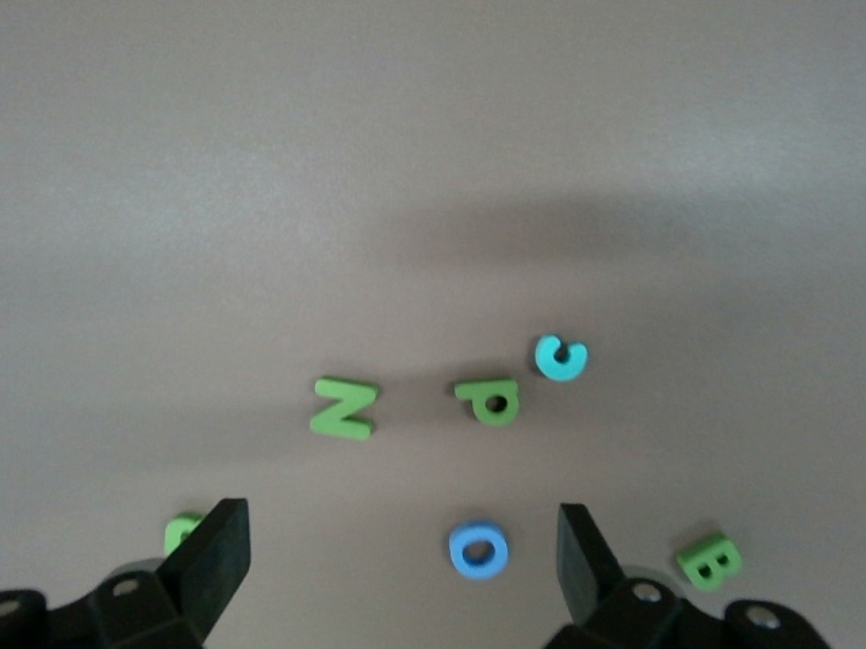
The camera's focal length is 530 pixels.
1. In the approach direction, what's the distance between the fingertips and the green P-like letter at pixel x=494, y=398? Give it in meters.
0.117 m.
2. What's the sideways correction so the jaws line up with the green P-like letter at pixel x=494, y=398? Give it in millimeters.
41 mm right.
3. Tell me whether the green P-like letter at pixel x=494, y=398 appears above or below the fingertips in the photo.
Above.
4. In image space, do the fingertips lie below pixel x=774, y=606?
No.
